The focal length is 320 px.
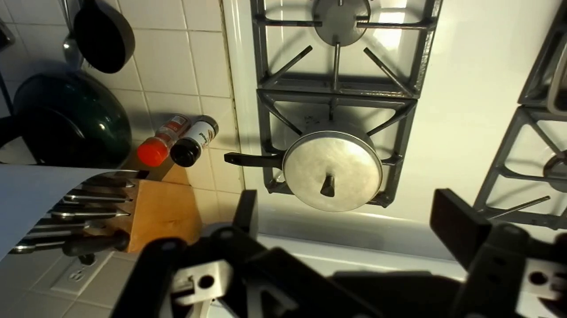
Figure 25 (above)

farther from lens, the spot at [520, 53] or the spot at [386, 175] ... the spot at [386, 175]
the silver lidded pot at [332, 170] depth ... 51.0 cm
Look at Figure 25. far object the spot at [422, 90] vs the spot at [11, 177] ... the spot at [422, 90]
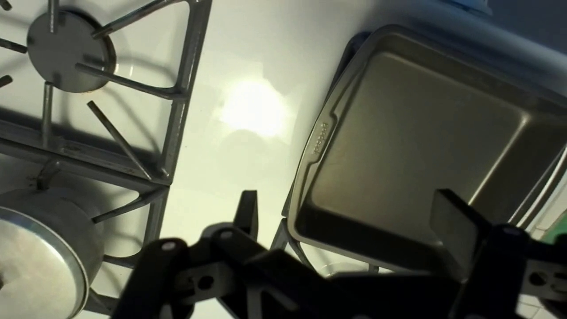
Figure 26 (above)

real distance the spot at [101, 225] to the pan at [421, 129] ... 43.0 cm
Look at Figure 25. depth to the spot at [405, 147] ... 56.7 cm
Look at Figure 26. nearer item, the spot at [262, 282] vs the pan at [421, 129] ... the spot at [262, 282]
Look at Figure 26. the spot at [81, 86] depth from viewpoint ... 35.0 cm
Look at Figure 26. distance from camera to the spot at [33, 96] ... 37.9 cm
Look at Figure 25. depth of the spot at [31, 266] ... 77.4 cm
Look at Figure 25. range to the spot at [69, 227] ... 48.3 cm
